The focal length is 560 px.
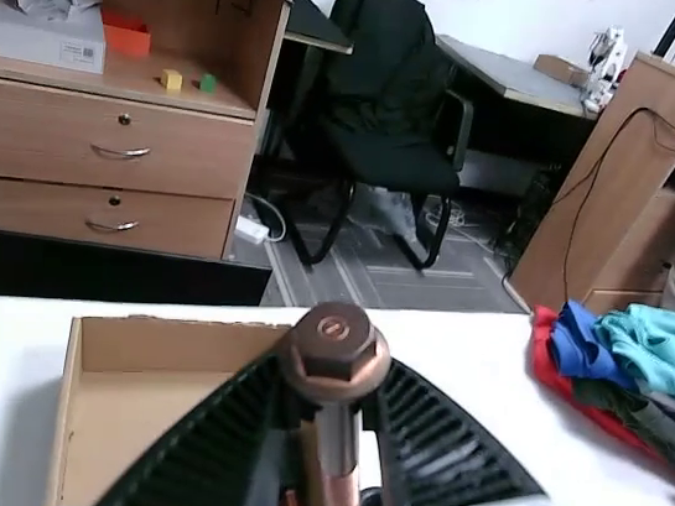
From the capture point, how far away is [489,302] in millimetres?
2022

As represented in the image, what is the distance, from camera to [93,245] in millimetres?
1048

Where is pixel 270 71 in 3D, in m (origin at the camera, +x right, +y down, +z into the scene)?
(-0.136, -0.372, 1.158)

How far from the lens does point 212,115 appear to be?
1.139 meters

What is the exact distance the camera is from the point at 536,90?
1.983 m

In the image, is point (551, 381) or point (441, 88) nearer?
point (551, 381)

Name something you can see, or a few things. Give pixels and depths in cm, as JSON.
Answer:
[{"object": "bolt", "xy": [333, 351], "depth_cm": 11.0}]

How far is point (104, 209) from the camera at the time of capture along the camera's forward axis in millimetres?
1199

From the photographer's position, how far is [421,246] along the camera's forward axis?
86.69 inches

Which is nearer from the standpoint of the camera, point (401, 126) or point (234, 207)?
point (234, 207)

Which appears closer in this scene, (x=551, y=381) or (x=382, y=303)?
(x=551, y=381)

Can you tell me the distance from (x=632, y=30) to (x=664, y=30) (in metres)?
0.191

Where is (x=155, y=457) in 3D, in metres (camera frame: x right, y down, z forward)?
(-0.029, 0.033, 0.092)

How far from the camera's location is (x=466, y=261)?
222.6 centimetres

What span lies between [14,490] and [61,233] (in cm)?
99.0

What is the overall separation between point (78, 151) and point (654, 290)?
1880 mm

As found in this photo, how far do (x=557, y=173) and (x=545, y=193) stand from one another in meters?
0.092

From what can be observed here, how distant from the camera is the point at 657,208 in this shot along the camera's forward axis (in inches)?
66.52
